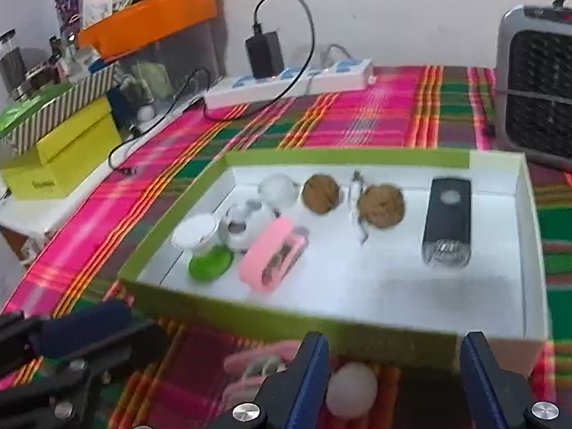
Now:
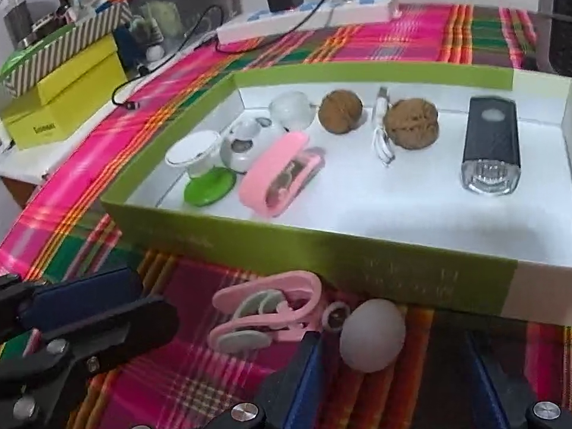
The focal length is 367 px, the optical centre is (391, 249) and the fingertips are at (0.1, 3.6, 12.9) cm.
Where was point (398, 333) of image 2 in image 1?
[372, 388]
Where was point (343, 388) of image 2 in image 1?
out of view
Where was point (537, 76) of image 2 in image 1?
[491, 154]
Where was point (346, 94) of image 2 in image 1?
[325, 179]
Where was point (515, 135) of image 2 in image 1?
[468, 215]
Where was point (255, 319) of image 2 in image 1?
[260, 379]
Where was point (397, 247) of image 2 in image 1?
[366, 326]
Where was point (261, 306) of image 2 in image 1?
[264, 368]
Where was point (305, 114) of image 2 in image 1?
[290, 194]
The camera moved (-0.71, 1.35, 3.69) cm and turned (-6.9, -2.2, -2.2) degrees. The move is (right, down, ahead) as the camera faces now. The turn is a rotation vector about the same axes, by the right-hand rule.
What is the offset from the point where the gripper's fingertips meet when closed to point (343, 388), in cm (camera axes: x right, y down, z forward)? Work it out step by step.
In image 1: out of view, so can't triangulate
Estimated depth ≈ 12.2 cm
Right of the camera ≈ -1.7 cm
Down from the camera ≈ 4.9 cm
From the fingertips = (right, down, depth) - fingertips = (-1.7, 4.9, 12.2) - (0.1, 3.6, 12.9) = (-1.8, 1.3, -0.7) cm
Between the fingers? maybe
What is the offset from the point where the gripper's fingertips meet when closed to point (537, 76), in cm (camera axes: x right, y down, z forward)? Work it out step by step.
In image 1: (491, 154)
Lens distortion: too large to triangulate
Estimated depth ≈ 18.7 cm
Right of the camera ≈ 8.7 cm
Down from the camera ≈ -10.2 cm
From the fingertips = (right, down, depth) - fingertips = (8.7, -10.2, 18.7) - (0.1, 3.6, 12.9) = (8.6, -13.8, 5.8) cm
Between the fingers? no
